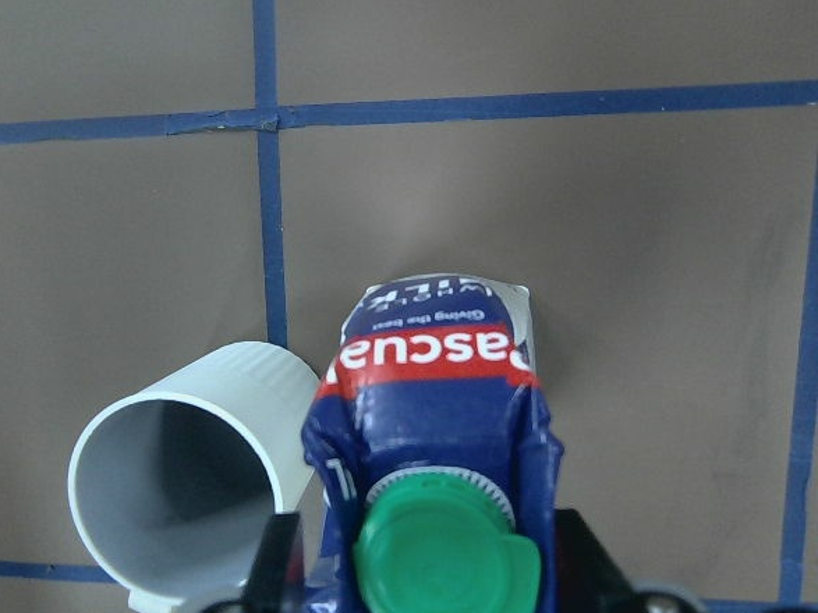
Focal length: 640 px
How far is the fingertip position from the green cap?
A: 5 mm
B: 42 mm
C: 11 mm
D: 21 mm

B

